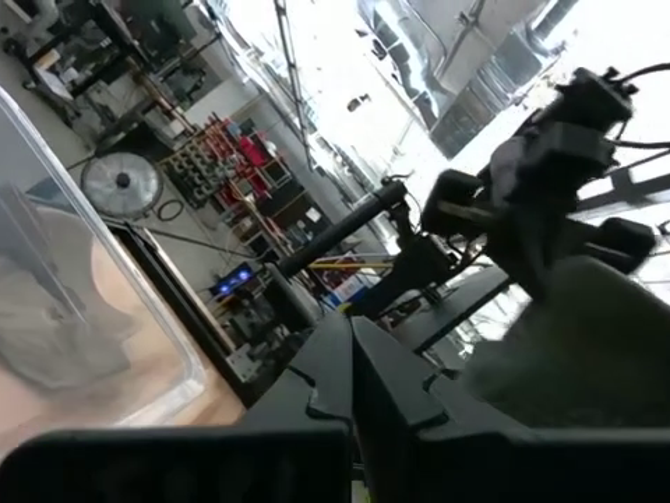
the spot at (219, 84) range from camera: 13.0 ft.
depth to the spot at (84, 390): 1.2 ft.
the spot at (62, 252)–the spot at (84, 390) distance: 0.5 ft.
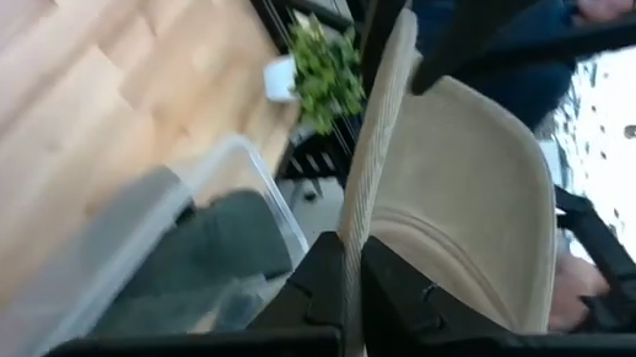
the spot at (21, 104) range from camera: 1.1 ft.
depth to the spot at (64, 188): 1.2 ft.
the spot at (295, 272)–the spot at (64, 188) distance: 1.2 ft.
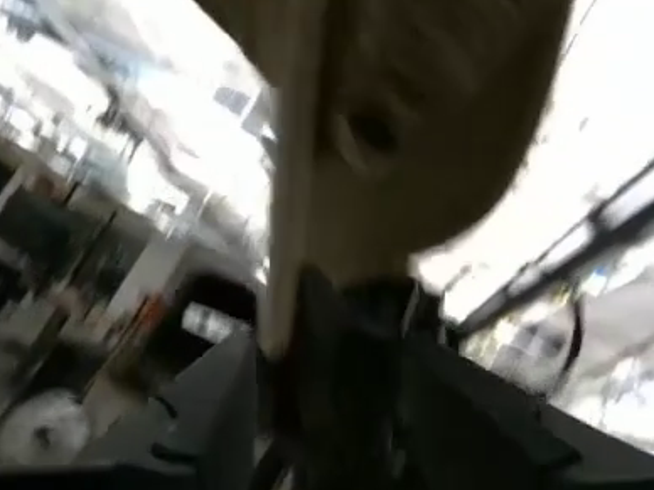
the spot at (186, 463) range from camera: 0.2 ft.
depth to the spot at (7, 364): 10.8 ft.
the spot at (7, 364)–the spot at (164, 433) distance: 12.7 ft.
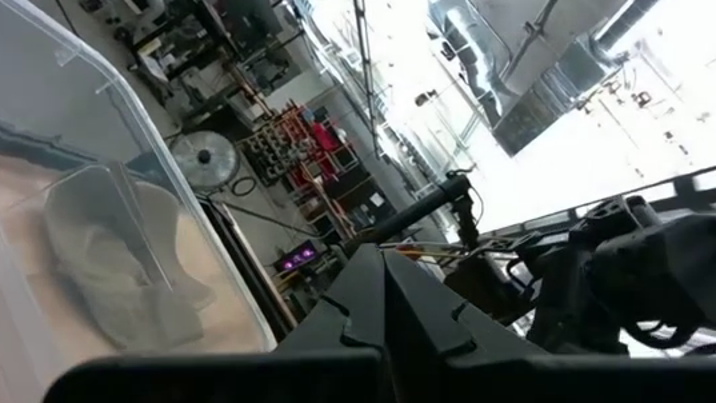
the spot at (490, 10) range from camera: 9.8 ft.
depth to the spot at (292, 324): 2.6 ft.
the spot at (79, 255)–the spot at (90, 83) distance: 0.5 ft.
